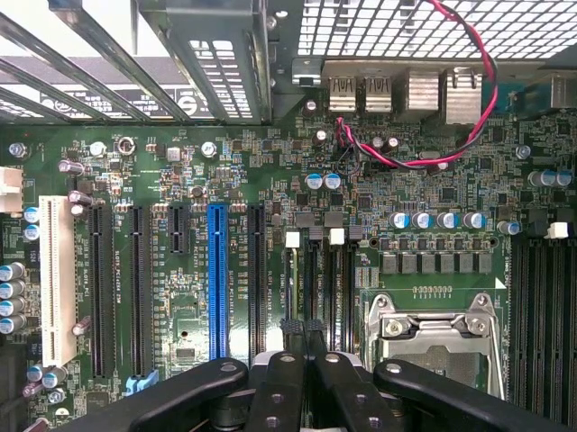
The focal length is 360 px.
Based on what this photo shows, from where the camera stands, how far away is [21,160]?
18.6 cm

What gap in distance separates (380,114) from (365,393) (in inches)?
5.53

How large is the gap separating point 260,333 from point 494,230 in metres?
0.14

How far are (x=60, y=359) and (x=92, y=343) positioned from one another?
0.01 meters

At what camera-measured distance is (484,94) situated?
18.3cm

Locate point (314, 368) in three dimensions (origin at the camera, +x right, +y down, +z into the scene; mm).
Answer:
(8, 45, 107)

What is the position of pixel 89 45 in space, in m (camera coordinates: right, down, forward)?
(-0.056, -0.050, 0.100)

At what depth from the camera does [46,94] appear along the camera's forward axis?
0.466ft

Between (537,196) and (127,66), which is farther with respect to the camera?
(537,196)

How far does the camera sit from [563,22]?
0.409ft

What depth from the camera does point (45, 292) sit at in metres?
0.17

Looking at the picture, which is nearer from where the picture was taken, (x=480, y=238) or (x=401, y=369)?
(x=401, y=369)

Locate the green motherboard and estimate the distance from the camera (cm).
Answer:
(434, 179), 19.3 cm

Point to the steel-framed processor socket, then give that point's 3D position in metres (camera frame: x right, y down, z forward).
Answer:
[437, 338], at (0.080, 0.063, 0.187)

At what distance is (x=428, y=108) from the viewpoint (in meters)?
0.16

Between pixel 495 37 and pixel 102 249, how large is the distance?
0.659ft

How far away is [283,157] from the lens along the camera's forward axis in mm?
190

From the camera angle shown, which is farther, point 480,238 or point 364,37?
point 480,238

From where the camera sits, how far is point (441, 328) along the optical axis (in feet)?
0.62

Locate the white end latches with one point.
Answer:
(291, 238)
